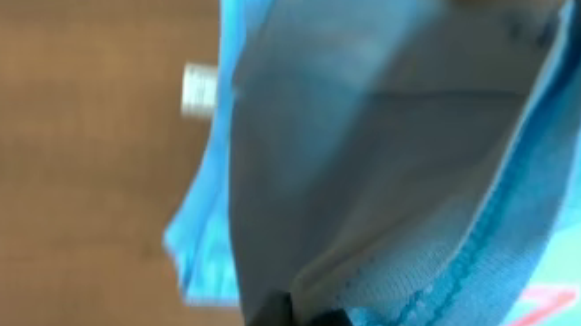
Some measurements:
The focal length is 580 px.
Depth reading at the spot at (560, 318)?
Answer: 37.0 cm
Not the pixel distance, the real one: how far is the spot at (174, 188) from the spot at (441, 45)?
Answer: 20.3 cm
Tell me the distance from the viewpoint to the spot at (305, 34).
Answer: 34.3 cm
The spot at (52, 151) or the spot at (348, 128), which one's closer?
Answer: the spot at (348, 128)
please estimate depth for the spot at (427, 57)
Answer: 32.9 cm
